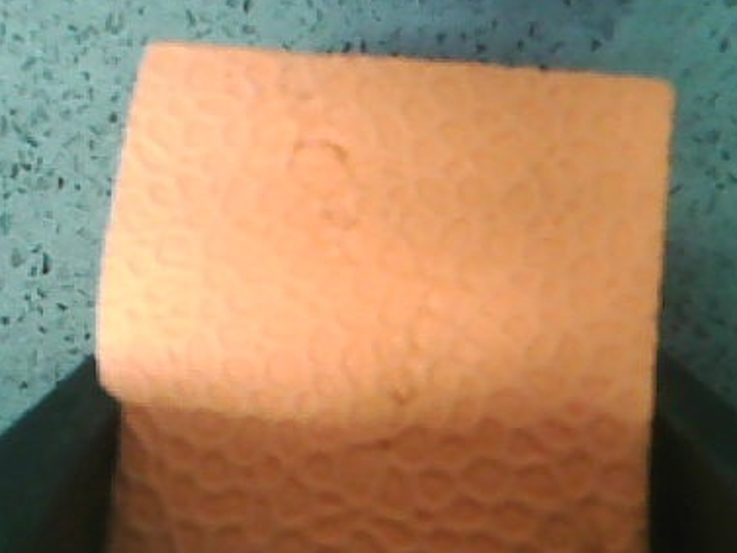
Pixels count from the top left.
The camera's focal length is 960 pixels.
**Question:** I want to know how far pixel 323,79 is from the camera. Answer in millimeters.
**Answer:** 99 mm.

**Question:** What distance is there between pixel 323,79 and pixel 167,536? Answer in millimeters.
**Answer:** 48 mm.

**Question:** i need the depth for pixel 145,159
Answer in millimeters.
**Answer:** 99 mm.

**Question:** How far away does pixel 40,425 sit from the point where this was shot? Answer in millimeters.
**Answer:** 92 mm.

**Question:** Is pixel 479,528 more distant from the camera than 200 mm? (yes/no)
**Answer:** No.

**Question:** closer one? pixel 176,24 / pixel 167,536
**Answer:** Pixel 167,536.

